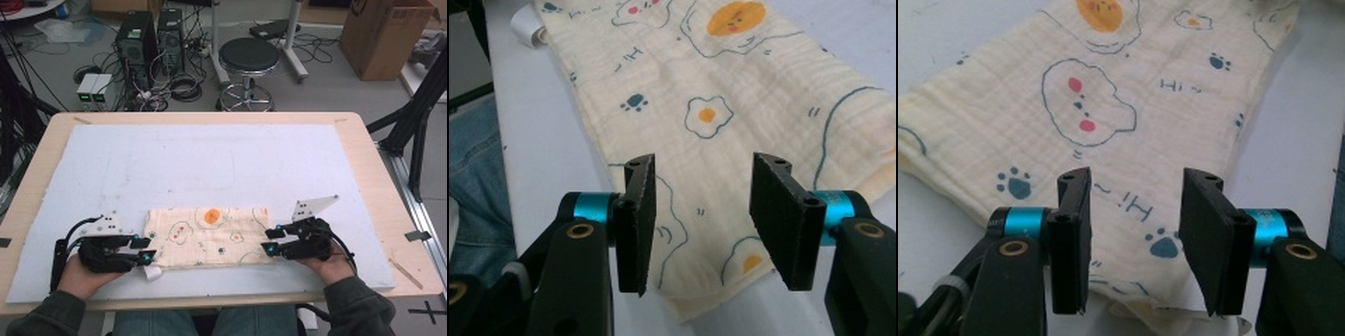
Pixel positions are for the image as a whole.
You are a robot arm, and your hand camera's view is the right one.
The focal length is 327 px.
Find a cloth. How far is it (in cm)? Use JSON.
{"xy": [1102, 112], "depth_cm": 18.0}
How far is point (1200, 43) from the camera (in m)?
0.24
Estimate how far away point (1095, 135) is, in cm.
17.0
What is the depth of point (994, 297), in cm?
5.4
